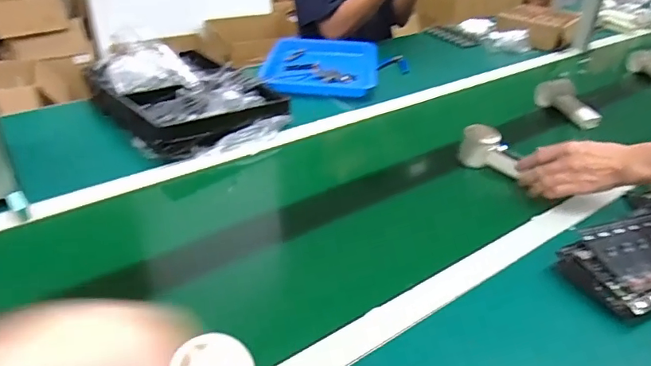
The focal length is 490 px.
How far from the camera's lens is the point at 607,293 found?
22.41 inches

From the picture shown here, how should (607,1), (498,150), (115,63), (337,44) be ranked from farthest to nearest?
(607,1) > (337,44) > (115,63) > (498,150)

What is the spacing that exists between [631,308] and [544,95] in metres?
0.657

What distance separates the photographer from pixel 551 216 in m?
0.768

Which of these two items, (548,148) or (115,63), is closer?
(548,148)

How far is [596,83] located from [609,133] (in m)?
0.376

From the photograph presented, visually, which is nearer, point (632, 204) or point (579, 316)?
point (579, 316)

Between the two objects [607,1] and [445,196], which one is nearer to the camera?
[445,196]

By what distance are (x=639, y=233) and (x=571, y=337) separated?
0.175m

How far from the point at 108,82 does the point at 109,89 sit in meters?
0.023

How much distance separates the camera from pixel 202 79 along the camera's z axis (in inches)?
40.29

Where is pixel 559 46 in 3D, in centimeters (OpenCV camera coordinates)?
(68.3, -39.9, 144.0)

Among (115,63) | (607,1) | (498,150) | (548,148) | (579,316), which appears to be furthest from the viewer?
(607,1)

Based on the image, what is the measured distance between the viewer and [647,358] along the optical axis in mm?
520

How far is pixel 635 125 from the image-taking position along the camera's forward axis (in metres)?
1.059

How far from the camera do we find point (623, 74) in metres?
1.352

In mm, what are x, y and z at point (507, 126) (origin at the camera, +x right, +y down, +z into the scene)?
(454, -142, 1229)

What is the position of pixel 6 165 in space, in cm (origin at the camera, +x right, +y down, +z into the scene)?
(-46.5, -2.6, 71.8)

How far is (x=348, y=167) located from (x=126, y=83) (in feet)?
2.904

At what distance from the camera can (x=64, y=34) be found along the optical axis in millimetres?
2335

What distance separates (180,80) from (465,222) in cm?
63.4

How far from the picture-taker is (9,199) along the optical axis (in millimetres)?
704

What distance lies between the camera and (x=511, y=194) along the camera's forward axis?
32.70 inches
